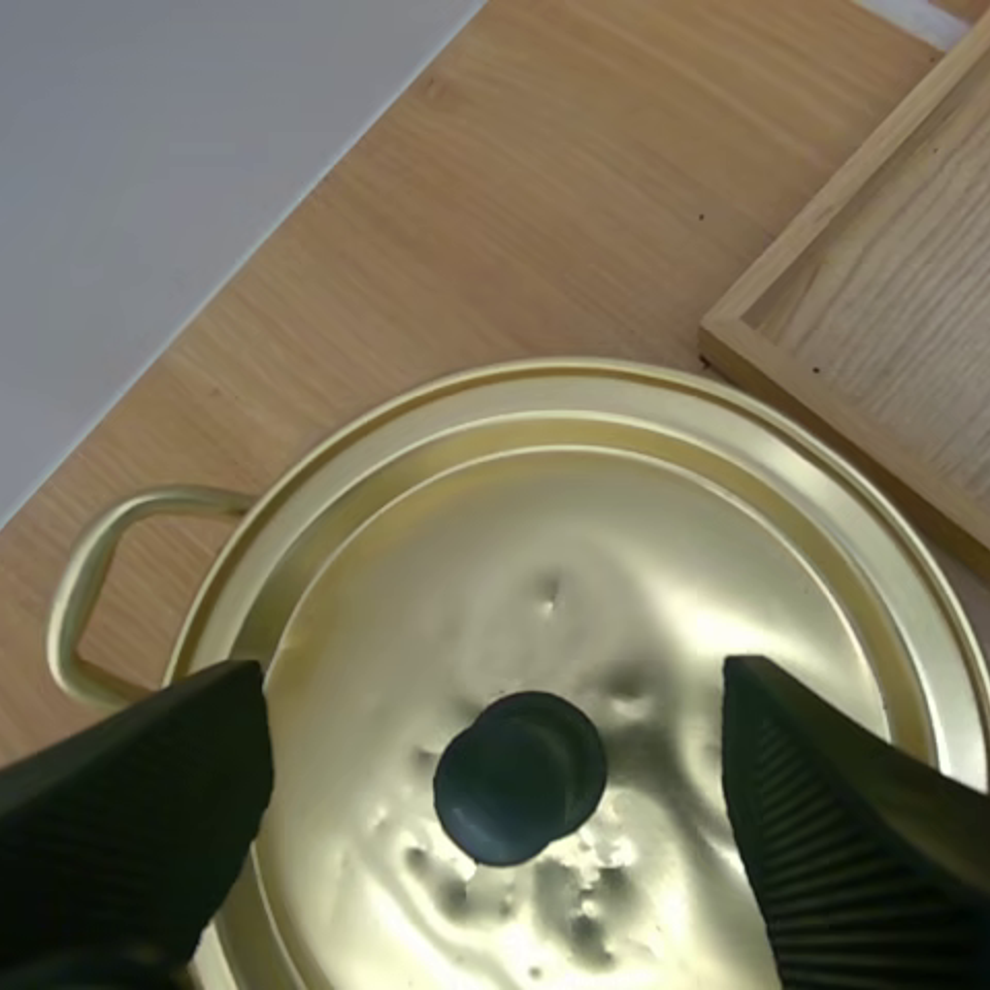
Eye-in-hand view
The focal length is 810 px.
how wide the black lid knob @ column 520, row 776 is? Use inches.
1.3 in.
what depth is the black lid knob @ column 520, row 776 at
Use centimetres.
13.1 cm.
